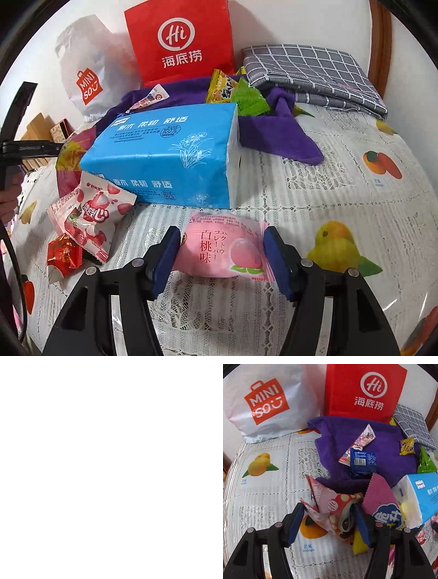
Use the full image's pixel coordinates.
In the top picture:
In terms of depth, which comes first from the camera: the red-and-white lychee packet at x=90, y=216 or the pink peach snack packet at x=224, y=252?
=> the pink peach snack packet
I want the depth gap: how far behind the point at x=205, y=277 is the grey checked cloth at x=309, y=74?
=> 0.149 m
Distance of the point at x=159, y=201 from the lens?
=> 0.147 m
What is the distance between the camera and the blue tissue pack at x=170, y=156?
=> 0.107 m
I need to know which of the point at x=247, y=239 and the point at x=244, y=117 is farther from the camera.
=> the point at x=244, y=117
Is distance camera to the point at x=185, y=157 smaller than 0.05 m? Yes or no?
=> no
